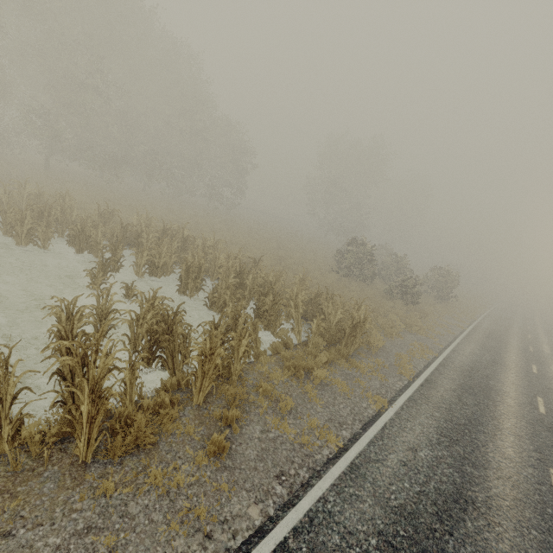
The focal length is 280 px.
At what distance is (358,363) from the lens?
9.62m

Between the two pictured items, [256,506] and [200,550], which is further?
[256,506]

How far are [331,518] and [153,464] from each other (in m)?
3.01

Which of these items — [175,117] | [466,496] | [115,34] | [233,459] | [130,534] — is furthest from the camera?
[175,117]

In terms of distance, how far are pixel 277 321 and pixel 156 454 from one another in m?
6.10

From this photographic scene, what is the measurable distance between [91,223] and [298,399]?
12.7m

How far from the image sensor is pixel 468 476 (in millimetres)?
6137

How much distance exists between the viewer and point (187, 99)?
28.6m

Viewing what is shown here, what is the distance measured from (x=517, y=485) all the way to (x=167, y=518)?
7.58 meters

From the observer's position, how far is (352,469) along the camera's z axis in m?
5.46

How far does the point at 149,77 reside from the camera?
29.1 meters

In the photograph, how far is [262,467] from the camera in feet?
16.7

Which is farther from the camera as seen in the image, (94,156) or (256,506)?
(94,156)

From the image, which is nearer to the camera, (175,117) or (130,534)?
(130,534)

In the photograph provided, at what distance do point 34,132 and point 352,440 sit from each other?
28.5 meters

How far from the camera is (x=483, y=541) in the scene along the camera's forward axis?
479 centimetres

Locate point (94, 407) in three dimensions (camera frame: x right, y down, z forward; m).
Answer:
(-2.63, 1.89, 4.00)

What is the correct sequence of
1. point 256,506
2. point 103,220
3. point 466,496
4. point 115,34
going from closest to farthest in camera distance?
1. point 256,506
2. point 466,496
3. point 103,220
4. point 115,34

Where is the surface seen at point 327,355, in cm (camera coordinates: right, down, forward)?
(171, 262, 918)

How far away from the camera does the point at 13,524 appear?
11.1 feet
